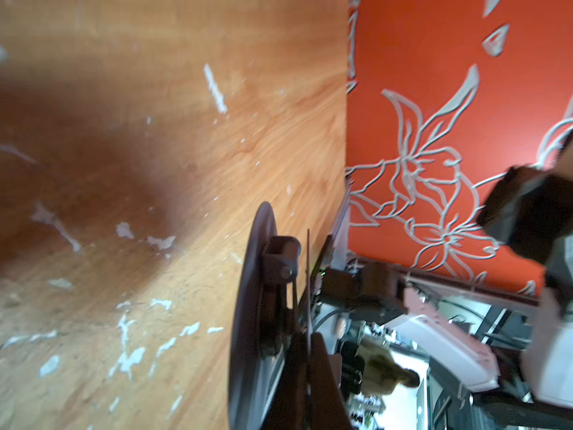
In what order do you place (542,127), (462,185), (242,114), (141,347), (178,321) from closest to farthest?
(141,347)
(178,321)
(242,114)
(542,127)
(462,185)

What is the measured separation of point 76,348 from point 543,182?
1.115ft

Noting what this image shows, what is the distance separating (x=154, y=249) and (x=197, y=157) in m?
0.054

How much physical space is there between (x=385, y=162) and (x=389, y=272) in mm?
298

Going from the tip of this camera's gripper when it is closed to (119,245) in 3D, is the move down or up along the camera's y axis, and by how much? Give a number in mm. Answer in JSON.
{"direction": "up", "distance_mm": 35}

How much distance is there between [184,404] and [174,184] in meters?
0.140

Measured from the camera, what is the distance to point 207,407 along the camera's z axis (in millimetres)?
198

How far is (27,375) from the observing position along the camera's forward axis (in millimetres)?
95

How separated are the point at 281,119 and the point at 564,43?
517 millimetres

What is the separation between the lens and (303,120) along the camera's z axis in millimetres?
288

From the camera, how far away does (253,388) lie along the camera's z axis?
10.2 cm

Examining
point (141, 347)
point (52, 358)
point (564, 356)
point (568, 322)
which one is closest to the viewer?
point (52, 358)

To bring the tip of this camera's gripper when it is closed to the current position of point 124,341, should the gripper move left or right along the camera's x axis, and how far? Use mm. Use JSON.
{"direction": "left", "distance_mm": 86}

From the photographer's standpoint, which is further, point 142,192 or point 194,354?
point 194,354

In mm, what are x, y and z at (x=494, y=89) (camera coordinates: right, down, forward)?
(402, -228, 426)

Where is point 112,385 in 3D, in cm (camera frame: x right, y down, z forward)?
(-8.1, 7.5, 12.4)

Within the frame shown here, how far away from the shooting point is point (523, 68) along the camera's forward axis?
39.2cm

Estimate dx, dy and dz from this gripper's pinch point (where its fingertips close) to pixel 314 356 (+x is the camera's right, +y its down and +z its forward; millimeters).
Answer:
(1, -4, -16)

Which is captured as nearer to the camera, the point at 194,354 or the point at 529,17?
the point at 194,354

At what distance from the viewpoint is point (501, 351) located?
0.370m

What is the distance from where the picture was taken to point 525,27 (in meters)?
0.366

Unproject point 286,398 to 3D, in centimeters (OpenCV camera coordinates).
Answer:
(0.0, 4.6, 6.6)

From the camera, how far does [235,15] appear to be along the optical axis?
0.516ft

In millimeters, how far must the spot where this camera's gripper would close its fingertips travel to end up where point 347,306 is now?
348

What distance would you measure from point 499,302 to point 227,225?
82.2 cm

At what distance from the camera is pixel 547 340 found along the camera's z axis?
287 millimetres

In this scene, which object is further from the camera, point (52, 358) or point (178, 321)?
point (178, 321)
